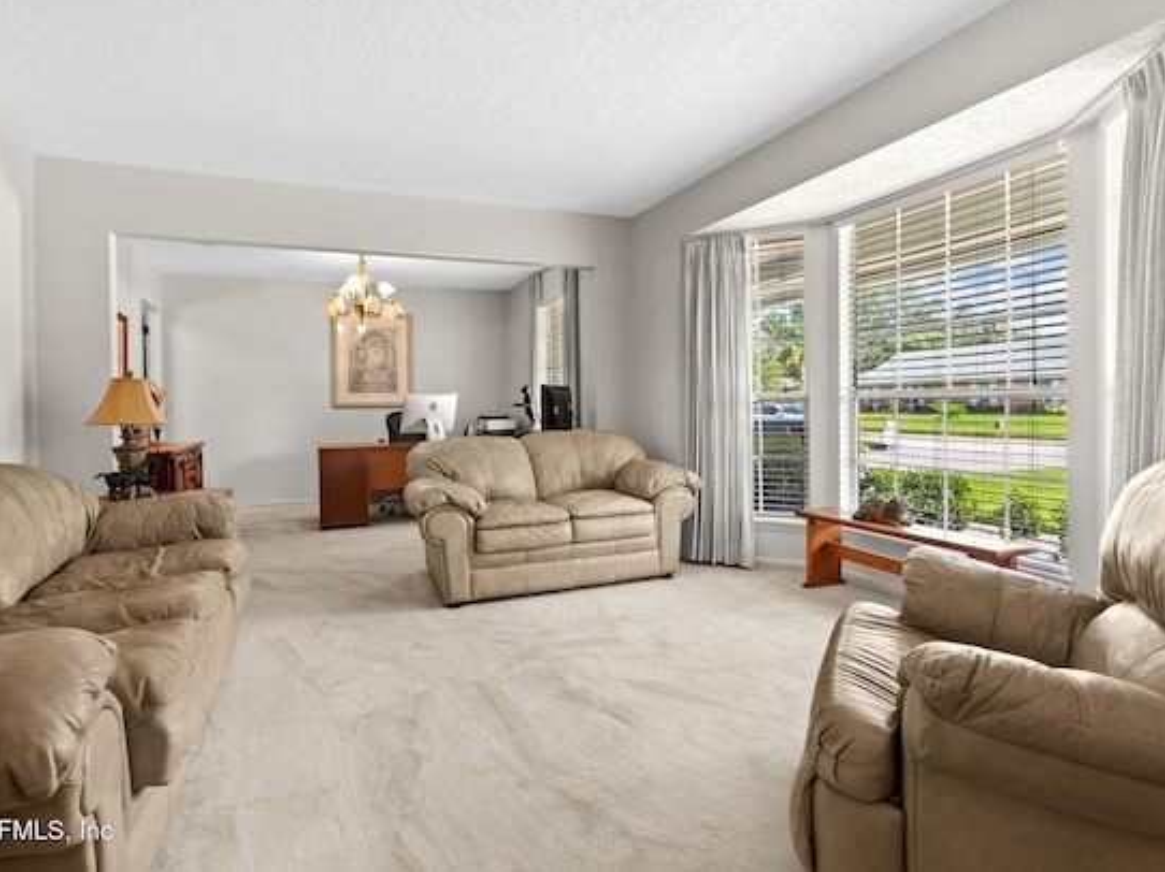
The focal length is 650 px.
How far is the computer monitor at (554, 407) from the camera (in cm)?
549.4
